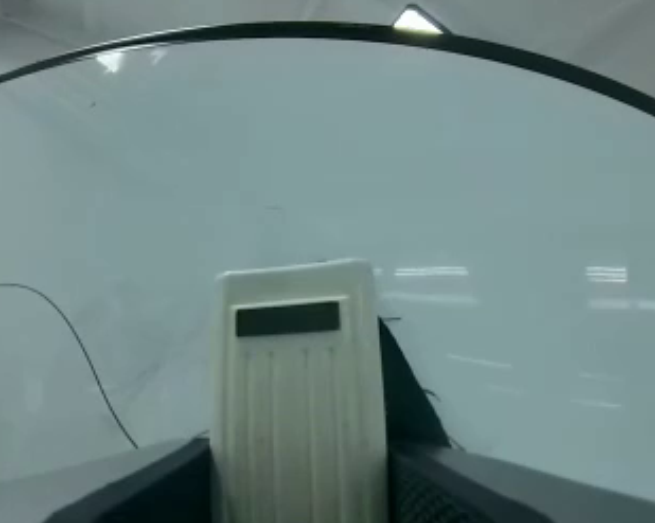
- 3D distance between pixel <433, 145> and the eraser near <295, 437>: 15cm
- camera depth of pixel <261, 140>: 17cm
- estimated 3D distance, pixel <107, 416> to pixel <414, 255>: 15cm
